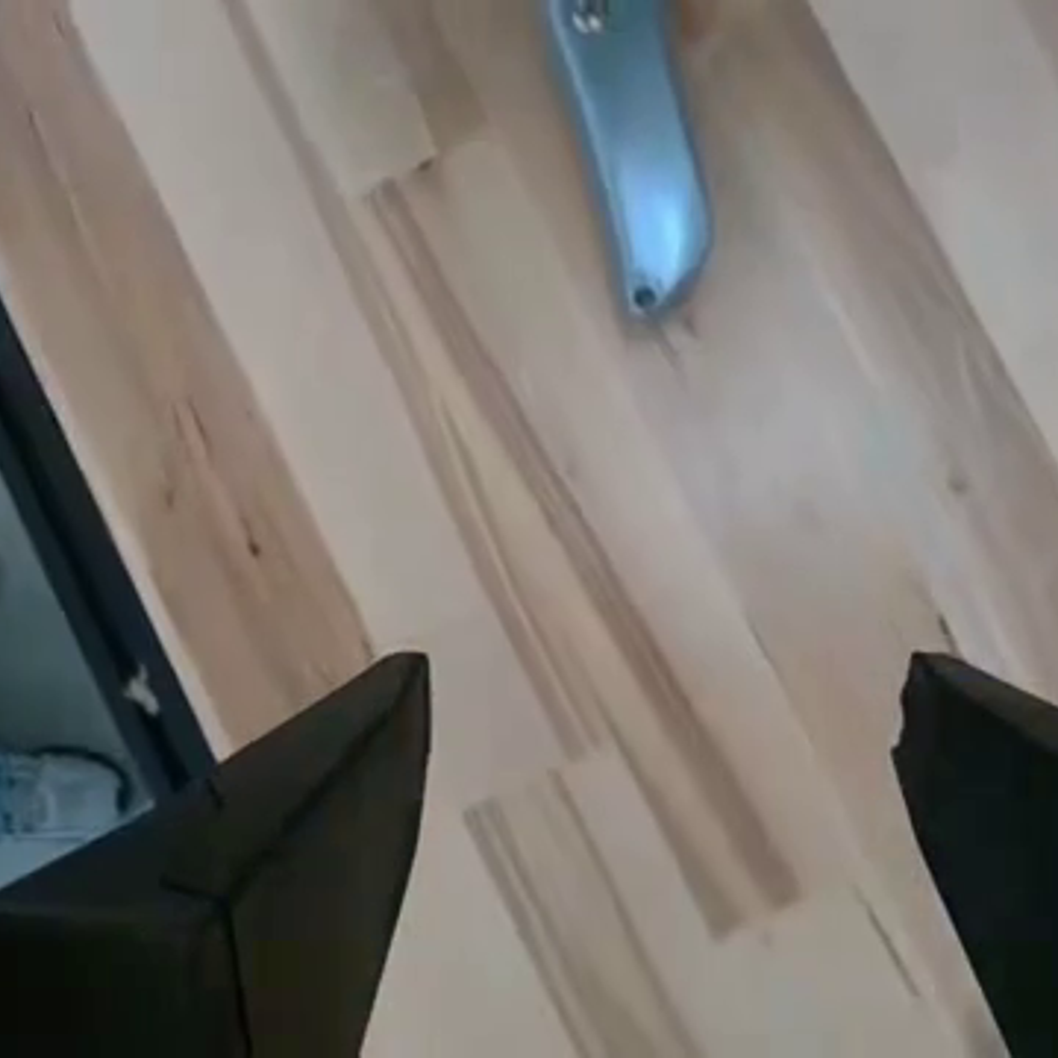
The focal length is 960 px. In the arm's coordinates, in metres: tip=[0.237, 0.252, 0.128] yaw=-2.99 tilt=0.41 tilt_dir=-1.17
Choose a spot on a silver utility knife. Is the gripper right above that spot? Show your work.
Silver utility knife: at (618, 74)
Where the gripper would land: (672, 625)
Gap right in the picture: about -0.013 m
Gap up in the picture: about 0.134 m
Picture right, in the arm's axes = (cos(yaw), sin(yaw)) = (cos(-2.99), sin(-2.99)) = (-0.989, -0.151)
Picture up, in the arm's axes = (-sin(yaw), cos(yaw)) = (0.151, -0.989)
Move = gap right * picture right + gap up * picture up = -0.013 * (-0.989, -0.151) + 0.134 * (0.151, -0.989) = (0.033, -0.131) m
Goal = tip + move = (0.237, 0.252) + (0.033, -0.131) = (0.270, 0.121) m
Distance to move = sqrt(0.033^2 + (-0.131)^2) = 0.135 m
Lined up (within 0.02 m)? 0.135 >= 0.02, so no
